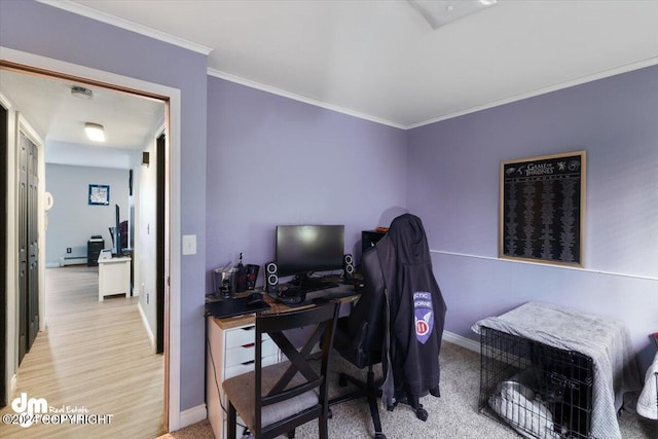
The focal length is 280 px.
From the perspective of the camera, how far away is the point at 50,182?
21.7 ft

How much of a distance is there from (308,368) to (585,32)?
2.54m

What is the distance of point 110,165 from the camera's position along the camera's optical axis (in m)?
6.35

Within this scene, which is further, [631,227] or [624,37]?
[631,227]

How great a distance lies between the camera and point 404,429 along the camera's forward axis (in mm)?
1856

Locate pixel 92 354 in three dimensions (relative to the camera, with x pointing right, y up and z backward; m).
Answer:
(-2.34, -1.33, -2.77)

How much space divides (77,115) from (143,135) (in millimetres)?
596

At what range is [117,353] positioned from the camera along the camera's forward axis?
2797 mm

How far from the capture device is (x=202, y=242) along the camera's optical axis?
76.0 inches

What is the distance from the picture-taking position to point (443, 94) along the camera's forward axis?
2697mm

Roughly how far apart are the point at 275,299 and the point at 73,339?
263cm

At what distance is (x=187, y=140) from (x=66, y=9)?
2.71 feet

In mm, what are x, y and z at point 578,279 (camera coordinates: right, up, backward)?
(2047, -490, -2297)

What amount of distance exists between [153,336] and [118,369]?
0.44 meters

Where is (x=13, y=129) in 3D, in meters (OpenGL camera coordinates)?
(-2.45, 0.70, -2.18)

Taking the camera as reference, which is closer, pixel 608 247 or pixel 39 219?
pixel 608 247

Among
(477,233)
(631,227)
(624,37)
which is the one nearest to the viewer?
(624,37)

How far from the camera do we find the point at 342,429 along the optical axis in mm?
1846

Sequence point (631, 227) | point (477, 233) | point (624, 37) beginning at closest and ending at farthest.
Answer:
point (624, 37), point (631, 227), point (477, 233)

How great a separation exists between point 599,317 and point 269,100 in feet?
10.5

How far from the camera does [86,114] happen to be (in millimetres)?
2805

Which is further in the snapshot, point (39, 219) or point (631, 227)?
point (39, 219)

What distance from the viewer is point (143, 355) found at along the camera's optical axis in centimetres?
277
